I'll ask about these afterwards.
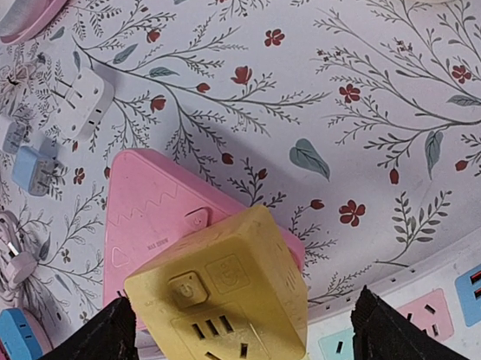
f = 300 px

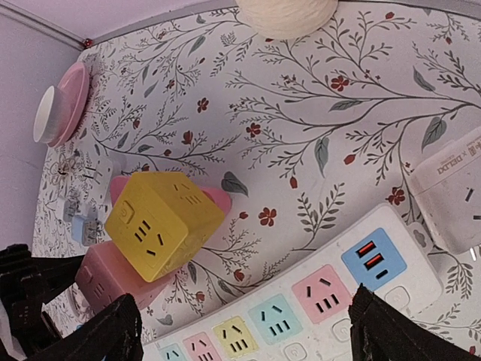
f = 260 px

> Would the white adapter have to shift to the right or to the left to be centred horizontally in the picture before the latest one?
right
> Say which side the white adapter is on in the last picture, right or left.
right
